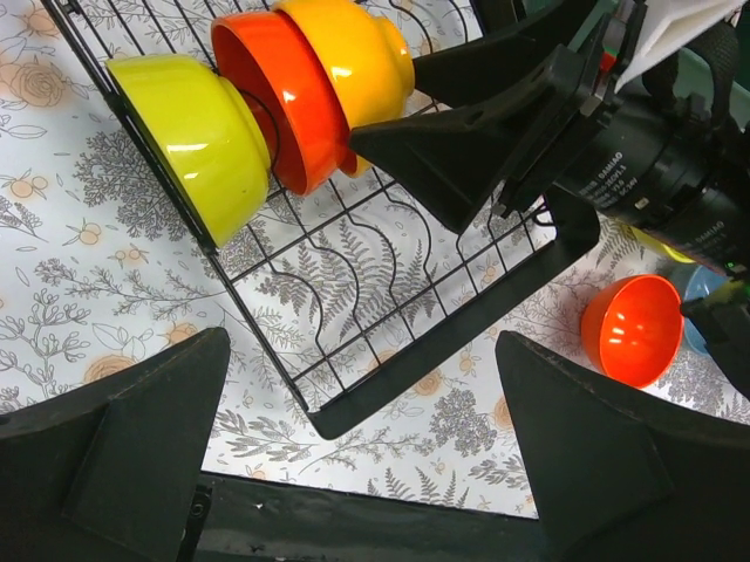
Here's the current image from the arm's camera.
Which is more close to camera, the blue bowl at [696, 281] or the dish rack at [383, 293]? Answer: The dish rack.
